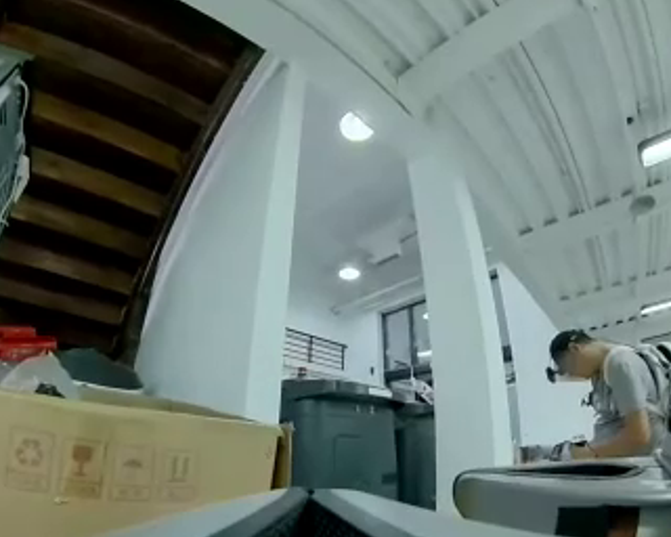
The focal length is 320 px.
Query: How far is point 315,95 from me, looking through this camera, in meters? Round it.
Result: Around 4.0 m.
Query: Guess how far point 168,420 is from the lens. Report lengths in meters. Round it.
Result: Depth: 0.3 m.
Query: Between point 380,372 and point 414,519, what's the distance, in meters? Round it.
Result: About 7.6 m.
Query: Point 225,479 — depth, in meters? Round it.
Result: I'd estimate 0.3 m.
